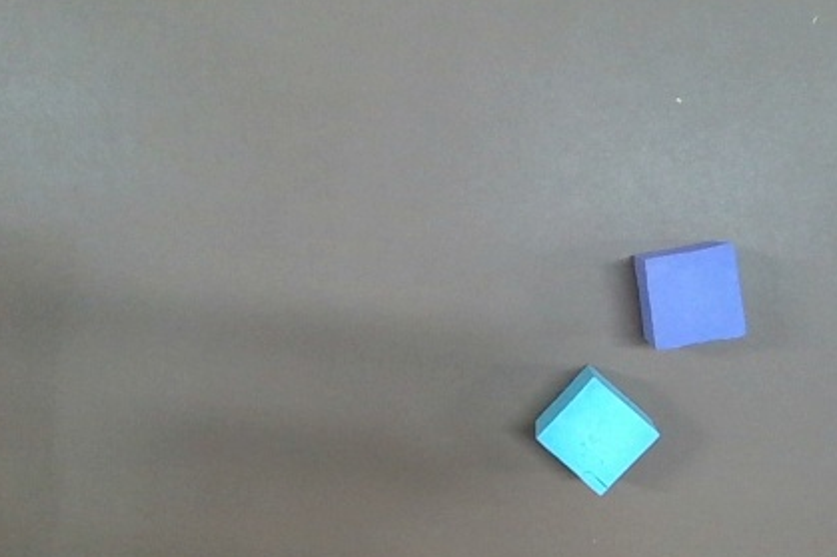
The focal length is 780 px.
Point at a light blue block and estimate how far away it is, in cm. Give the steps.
Position in the image: (592, 428)
Edge pixels: (559, 398), (631, 463)
Size in pixels = √((631 − 559)² + (463 − 398)²) = 97 px
True size ≈ 6.7 cm
Distance from the camera = focal length × true size / size in pixels = 780 × 6.7 / 97 = 53.9 cm
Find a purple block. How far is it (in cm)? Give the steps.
Position in the image: (690, 284)
Edge pixels: (639, 302), (740, 288)
Size in pixels = √((740 − 639)² + (302 − 288)²) = 102 px
True size ≈ 6.5 cm
Distance from the camera = focal length × true size / size in pixels = 780 × 6.5 / 102 = 49.7 cm
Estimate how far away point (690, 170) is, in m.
0.541
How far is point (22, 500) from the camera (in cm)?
62.2
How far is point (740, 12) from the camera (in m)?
0.519
